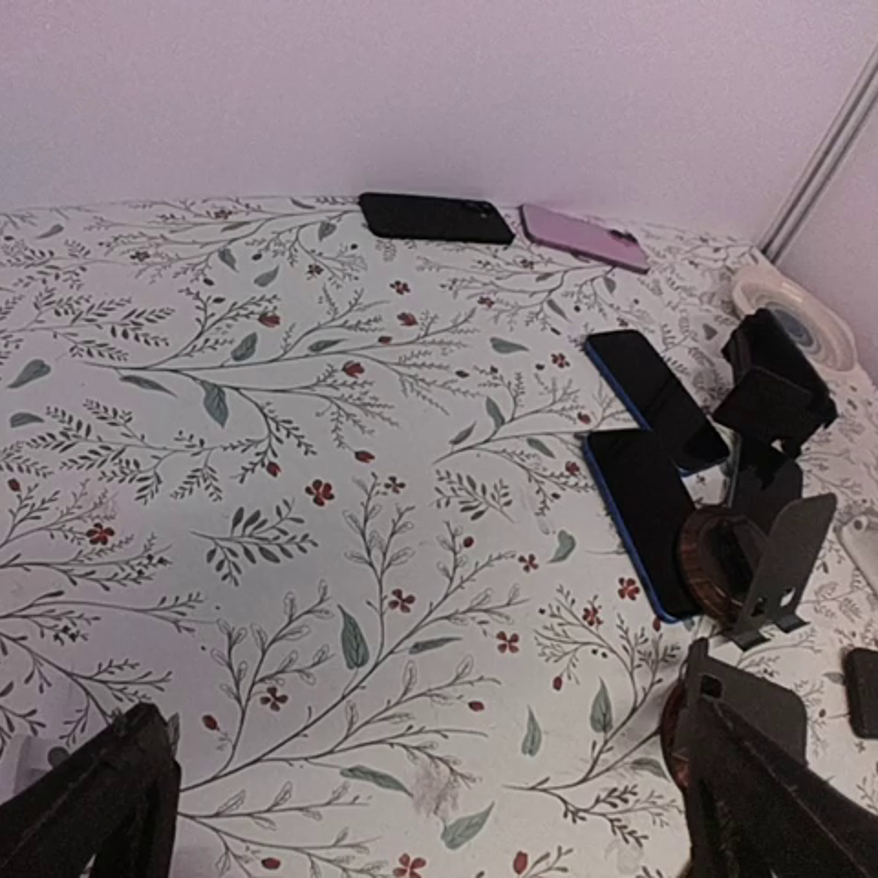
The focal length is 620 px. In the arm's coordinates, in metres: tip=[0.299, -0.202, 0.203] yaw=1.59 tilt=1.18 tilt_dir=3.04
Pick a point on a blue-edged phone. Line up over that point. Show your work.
Blue-edged phone: at (639, 480)
Going straight down, the gripper lands at: (308, 828)
Offset right in the picture ≈ 0.204 m
Offset up in the picture ≈ 0.225 m
Picture right, in the arm's axes = (cos(yaw), sin(yaw)) = (cos(1.59), sin(1.59)) = (-0.019, 1.000)
Picture up, in the arm's axes = (-sin(yaw), cos(yaw)) = (-1.000, -0.019)
Move = offset right × picture right + offset up × picture up = 0.204 × (-0.019, 1.000) + 0.225 × (-1.000, -0.019) = (-0.229, 0.200) m
Goal = tip + move = (0.299, -0.202) + (-0.229, 0.200) = (0.070, -0.002) m
Distance to move = √((-0.229)² + 0.200²) = 0.304 m
Lined up before the move (within 0.02 m)? 0.304 ≥ 0.02, so no
